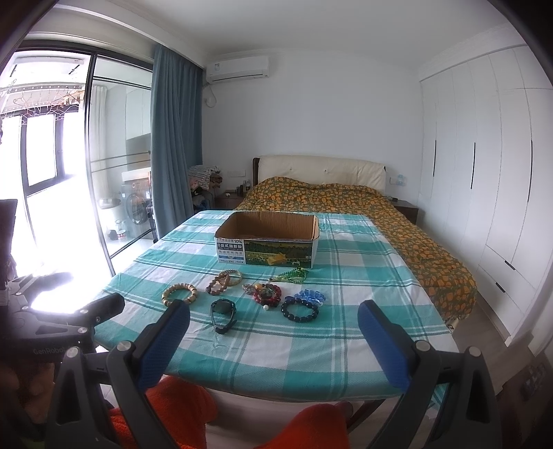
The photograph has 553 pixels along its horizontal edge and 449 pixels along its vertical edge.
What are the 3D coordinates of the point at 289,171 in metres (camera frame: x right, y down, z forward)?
(0.205, -0.837, 2.556)

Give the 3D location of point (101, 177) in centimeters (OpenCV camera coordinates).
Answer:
(-258.8, -93.4, 234.3)

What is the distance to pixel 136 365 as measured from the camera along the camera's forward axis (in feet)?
0.211

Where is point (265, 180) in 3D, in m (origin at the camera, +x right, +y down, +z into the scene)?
(-0.087, -0.725, 2.552)

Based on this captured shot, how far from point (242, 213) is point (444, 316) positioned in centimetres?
123.8

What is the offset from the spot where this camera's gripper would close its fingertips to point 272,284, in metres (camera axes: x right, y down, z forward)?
(-0.002, 0.074, 0.385)

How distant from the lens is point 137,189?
2.358 m

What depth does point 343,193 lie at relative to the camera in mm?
2335

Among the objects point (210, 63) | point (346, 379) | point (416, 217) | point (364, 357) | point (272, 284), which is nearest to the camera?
point (346, 379)

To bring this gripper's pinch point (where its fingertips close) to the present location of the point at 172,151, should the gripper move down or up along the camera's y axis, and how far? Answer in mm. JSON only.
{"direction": "up", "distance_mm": 927}

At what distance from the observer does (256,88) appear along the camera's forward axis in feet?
7.591

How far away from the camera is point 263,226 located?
0.753 m

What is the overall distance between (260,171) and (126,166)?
197.4 centimetres

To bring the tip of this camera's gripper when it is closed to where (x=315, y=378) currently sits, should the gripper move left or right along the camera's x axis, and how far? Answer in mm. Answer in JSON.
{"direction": "right", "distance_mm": 66}

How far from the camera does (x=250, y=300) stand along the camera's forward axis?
1.497 feet

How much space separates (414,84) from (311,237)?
3.117m

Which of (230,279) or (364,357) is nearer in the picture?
(364,357)

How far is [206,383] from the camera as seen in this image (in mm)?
278

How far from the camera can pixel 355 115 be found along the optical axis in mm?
2288

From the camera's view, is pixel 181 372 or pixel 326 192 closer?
pixel 181 372

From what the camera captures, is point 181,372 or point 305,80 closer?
point 181,372

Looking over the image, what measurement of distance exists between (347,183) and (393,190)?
0.772 metres

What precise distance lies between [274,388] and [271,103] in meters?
2.916

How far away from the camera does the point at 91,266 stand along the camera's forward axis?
1452 millimetres

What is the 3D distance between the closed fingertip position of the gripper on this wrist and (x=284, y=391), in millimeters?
239

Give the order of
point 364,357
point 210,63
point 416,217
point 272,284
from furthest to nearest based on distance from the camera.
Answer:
point 416,217 → point 210,63 → point 272,284 → point 364,357

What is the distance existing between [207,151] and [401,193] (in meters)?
2.839
